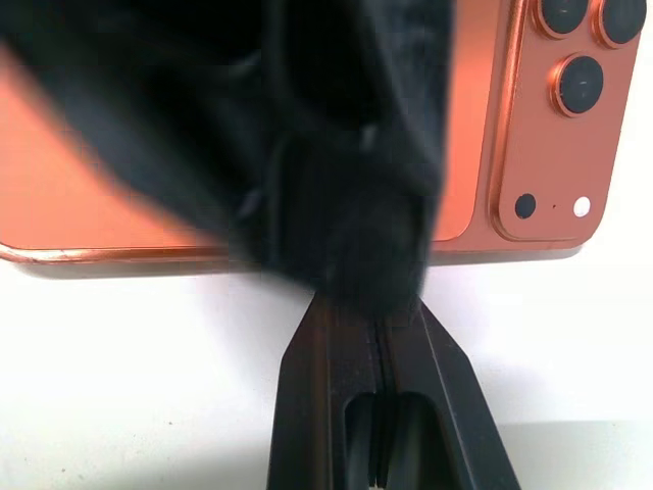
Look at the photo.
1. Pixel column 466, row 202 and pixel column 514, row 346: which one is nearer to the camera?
pixel column 466, row 202
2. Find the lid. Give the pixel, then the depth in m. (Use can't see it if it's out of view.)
can't see it
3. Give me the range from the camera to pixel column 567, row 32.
0.110m
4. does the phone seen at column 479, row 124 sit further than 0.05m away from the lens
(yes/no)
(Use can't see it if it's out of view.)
yes
